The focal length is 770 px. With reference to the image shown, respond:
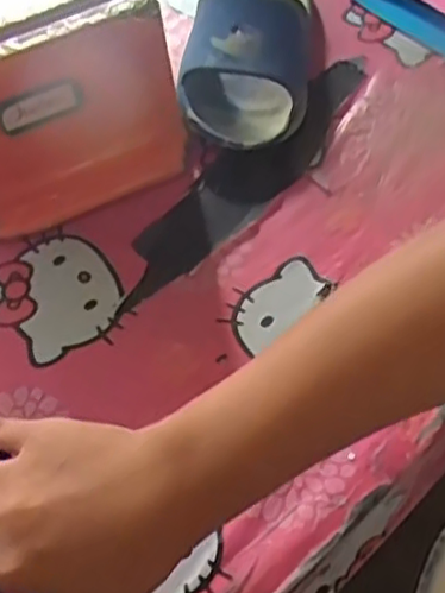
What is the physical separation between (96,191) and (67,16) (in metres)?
0.109

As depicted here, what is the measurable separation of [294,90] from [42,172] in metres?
0.172

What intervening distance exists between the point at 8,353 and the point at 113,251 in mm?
88

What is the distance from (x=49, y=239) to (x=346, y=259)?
18.6 centimetres

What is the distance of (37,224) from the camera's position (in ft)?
1.600

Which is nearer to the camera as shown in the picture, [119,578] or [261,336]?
[119,578]

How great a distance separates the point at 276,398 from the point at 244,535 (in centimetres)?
10.4

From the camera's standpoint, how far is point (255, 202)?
1.649 ft

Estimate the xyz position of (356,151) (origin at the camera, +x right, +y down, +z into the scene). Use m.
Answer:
(0.088, -0.095, 0.501)

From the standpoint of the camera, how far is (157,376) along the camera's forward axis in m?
0.438

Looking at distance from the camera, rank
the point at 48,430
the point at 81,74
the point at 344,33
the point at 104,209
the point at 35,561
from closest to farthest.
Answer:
1. the point at 35,561
2. the point at 48,430
3. the point at 81,74
4. the point at 104,209
5. the point at 344,33

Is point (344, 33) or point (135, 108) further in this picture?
point (344, 33)

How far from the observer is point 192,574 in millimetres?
382

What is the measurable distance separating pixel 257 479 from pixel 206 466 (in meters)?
0.024

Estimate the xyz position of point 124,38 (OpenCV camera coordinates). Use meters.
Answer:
(-0.055, -0.144, 0.430)

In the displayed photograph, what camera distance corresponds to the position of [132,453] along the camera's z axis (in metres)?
0.326

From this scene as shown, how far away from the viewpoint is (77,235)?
0.485 m

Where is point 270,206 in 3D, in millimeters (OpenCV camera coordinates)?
(31, -57, 488)

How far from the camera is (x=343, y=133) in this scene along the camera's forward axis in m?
0.513

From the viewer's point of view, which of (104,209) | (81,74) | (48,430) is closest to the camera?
(48,430)

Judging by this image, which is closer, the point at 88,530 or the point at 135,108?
the point at 88,530

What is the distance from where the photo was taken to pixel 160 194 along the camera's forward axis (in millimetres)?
492

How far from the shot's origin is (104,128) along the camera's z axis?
469 millimetres
